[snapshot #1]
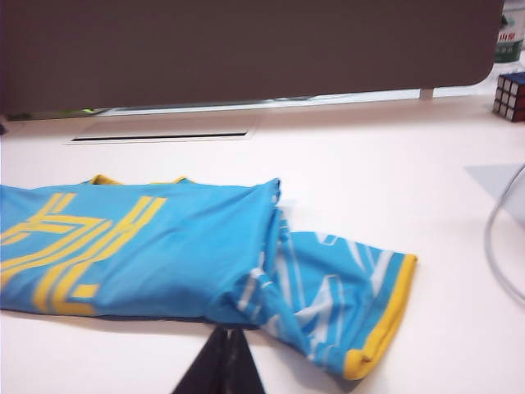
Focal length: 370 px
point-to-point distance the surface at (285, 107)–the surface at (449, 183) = 392 mm
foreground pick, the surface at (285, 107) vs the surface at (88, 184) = the surface at (88, 184)
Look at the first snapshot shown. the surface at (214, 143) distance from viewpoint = 650 mm
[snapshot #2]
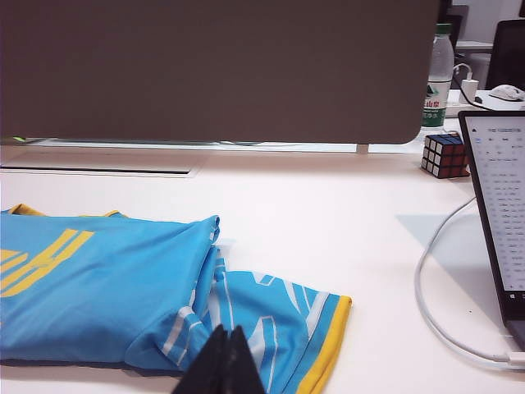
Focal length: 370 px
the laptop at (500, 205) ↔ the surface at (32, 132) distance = 849 mm
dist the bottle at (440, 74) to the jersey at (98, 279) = 721 mm
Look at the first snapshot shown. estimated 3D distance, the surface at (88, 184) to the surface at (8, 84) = 514 mm
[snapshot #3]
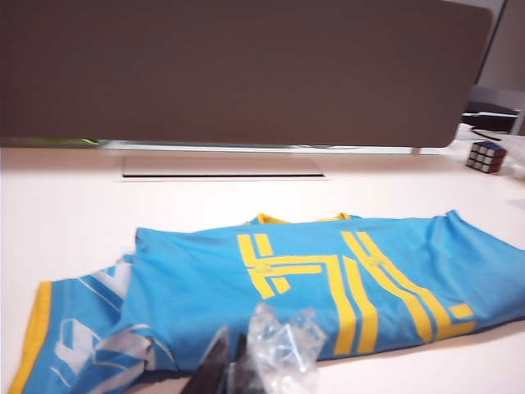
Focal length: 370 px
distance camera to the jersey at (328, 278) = 420 mm
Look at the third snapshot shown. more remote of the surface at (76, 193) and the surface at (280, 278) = the surface at (76, 193)
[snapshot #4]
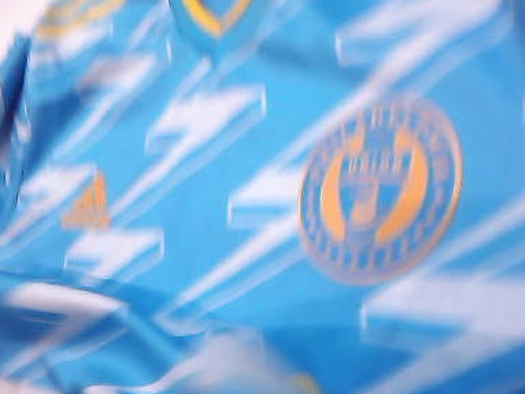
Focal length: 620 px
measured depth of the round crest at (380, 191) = 244 mm
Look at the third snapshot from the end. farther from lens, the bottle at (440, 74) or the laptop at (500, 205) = the bottle
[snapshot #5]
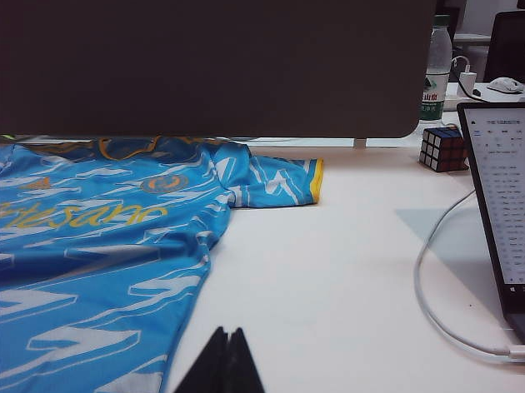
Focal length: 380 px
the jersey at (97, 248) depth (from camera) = 404 mm
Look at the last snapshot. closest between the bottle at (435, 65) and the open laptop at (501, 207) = the open laptop
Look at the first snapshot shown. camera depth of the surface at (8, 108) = 905 mm
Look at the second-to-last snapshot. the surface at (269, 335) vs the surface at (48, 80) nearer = the surface at (269, 335)
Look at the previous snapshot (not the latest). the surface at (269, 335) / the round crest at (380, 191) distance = 74 mm
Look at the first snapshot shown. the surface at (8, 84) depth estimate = 860 mm
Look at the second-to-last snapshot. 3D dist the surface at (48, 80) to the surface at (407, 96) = 302 mm
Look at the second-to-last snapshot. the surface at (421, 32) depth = 258 mm
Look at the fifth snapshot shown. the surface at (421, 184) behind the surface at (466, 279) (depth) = 201 mm
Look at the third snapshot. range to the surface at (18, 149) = 667 mm
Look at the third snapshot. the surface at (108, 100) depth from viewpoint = 664 mm
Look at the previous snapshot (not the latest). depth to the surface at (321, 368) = 235 mm
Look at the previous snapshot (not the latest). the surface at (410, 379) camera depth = 212 mm
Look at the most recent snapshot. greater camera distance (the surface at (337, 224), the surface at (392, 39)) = the surface at (392, 39)
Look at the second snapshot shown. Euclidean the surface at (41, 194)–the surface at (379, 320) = 529 mm
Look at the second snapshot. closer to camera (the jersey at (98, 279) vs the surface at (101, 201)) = the jersey at (98, 279)
